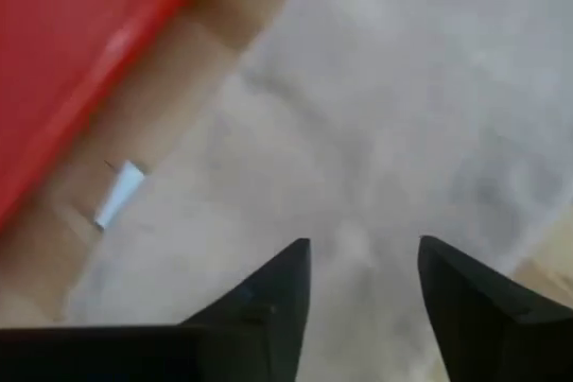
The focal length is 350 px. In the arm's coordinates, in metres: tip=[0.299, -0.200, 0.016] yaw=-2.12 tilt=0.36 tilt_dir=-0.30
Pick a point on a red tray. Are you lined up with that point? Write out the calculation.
Red tray: at (64, 44)
Where the gripper would land: (365, 240)
Gap right in the picture ≈ -0.118 m
Gap up in the picture ≈ 0.076 m
Picture right, in the arm's axes = (cos(yaw), sin(yaw)) = (cos(-2.12), sin(-2.12)) = (-0.522, -0.853)
Picture up, in the arm's axes = (-sin(yaw), cos(yaw)) = (0.853, -0.522)
Move = gap right · picture right + gap up · picture up = -0.118 · (-0.522, -0.853) + 0.076 · (0.853, -0.522) = (0.126, 0.061) m
Target = tip + move = (0.299, -0.200) + (0.126, 0.061) = (0.425, -0.139) m
Length of the move = √(0.126² + 0.061²) = 0.140 m
Lined up (within 0.02 m)? 0.140 ≥ 0.02, so no
